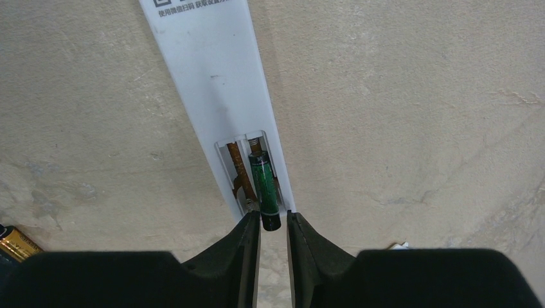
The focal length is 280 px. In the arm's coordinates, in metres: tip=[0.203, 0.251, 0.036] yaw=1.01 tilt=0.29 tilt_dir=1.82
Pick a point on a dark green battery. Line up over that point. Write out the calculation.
Dark green battery: pixel (259, 162)
Spot straight below the gripper: (274, 207)
Offset right in the picture ≈ -0.006 m
Offset up in the picture ≈ 0.028 m
Picture right, in the arm's axes = (cos(yaw), sin(yaw)) = (cos(1.01), sin(1.01)) = (0.532, 0.847)
Picture up, in the arm's axes = (-sin(yaw), cos(yaw)) = (-0.847, 0.532)
Move = offset right · picture right + offset up · picture up = -0.006 · (0.532, 0.847) + 0.028 · (-0.847, 0.532) = (-0.027, 0.010) m
Target = tip + move = (0.203, 0.251) + (-0.027, 0.010) = (0.176, 0.261) m
Length of the move = √((-0.027)² + 0.010²) = 0.029 m
Lined up before moving (within 0.02 m)? 0.029 ≥ 0.02, so no
